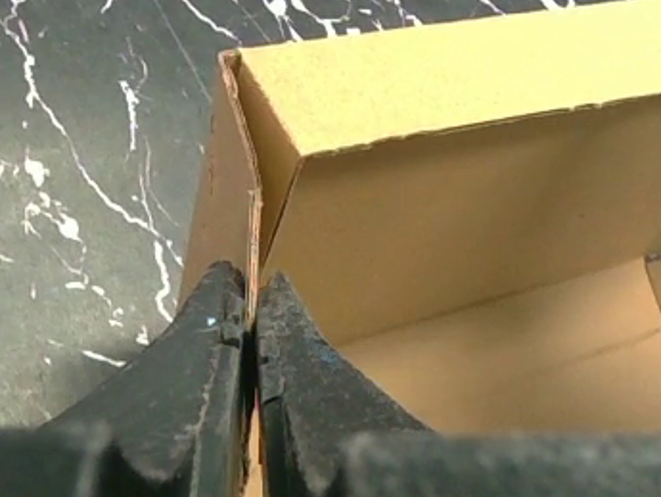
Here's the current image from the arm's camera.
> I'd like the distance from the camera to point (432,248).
24.8 centimetres
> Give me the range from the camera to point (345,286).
24.6 centimetres
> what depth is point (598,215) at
27.6 centimetres
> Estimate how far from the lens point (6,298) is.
24.1 centimetres
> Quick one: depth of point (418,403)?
28.2 centimetres
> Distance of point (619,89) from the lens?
18.2 centimetres
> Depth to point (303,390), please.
9.2 centimetres
